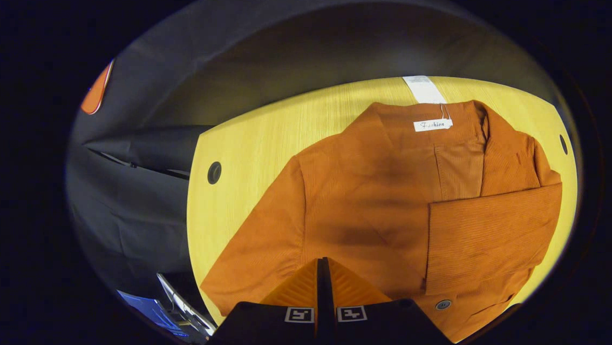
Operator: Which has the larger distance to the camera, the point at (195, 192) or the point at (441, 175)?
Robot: The point at (195, 192).
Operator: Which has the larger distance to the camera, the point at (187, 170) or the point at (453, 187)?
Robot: The point at (187, 170).
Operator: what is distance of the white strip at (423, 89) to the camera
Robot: 202 millimeters.
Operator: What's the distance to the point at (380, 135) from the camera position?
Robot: 196 millimeters.
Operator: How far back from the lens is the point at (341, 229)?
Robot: 204 millimeters.
